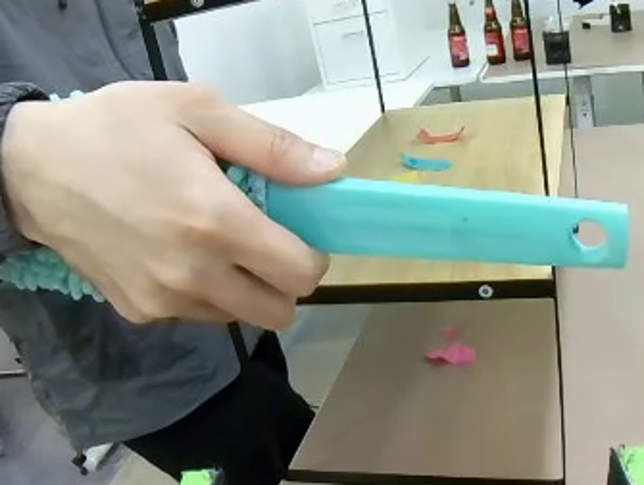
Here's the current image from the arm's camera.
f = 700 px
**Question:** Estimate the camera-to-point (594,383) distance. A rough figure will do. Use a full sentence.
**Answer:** From the lens, point (594,383) is about 51cm away.

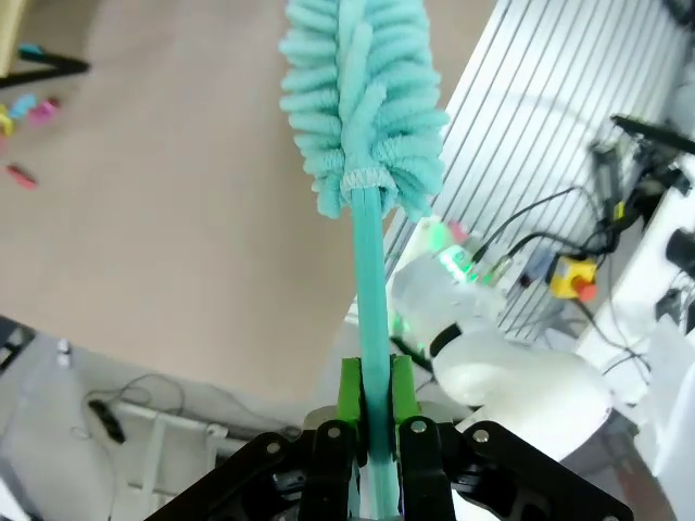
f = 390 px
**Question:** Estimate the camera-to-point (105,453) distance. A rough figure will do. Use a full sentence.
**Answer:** From the lens, point (105,453) is about 194cm away.

